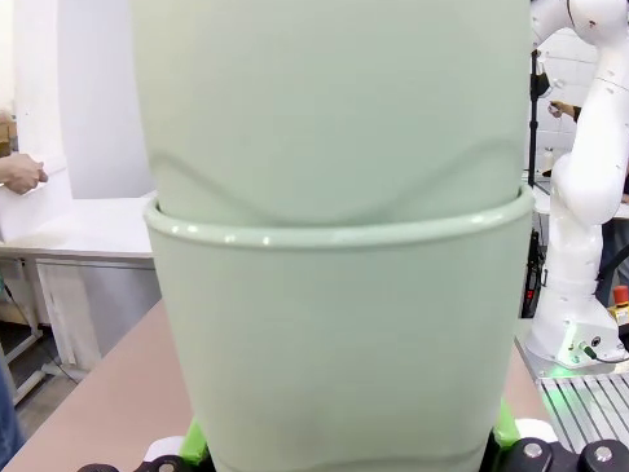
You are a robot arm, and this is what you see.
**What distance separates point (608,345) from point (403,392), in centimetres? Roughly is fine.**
94 cm

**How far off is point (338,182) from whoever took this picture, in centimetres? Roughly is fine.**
6 cm

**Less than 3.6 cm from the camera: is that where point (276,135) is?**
no

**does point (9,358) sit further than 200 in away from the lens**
no

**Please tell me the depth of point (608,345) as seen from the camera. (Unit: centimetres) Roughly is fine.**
80 cm

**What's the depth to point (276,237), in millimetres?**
66 mm

